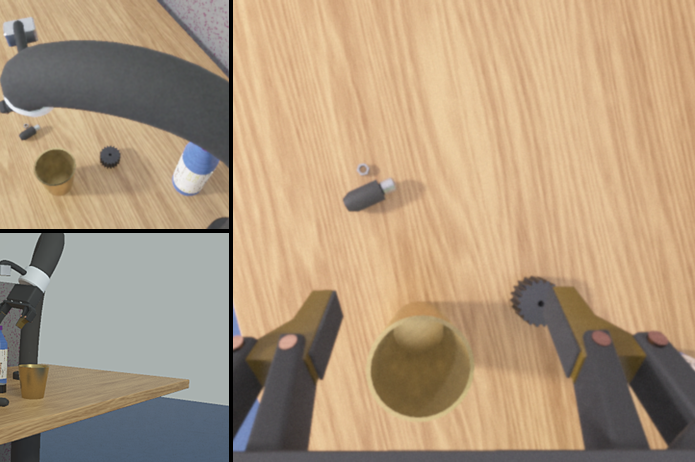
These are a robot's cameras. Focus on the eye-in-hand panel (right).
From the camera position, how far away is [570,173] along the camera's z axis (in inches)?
11.73

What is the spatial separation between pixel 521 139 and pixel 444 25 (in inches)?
4.87

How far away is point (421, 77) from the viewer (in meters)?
0.27

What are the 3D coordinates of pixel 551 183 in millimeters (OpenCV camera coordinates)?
(82, -45, 295)

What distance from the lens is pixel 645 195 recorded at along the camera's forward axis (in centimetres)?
31.2

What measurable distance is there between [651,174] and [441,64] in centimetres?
22.9

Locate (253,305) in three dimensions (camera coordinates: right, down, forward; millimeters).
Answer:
(-188, 67, 252)

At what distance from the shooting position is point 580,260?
30.3 centimetres

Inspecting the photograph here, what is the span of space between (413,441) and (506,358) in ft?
0.39

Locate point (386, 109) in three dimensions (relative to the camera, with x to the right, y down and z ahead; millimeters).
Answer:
(-71, -110, 266)

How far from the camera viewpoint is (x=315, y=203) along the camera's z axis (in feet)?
0.85

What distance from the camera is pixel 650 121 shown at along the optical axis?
31.0cm

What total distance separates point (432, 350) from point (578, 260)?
16.5 cm

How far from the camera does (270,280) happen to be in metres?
0.25

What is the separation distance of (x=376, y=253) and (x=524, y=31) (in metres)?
0.25

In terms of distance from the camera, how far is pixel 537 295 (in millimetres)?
274

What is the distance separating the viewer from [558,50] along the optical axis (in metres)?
0.29

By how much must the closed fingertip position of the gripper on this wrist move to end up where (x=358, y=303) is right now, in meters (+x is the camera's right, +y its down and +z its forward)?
(-0.089, 0.041, 0.162)

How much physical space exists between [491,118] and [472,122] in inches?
0.69
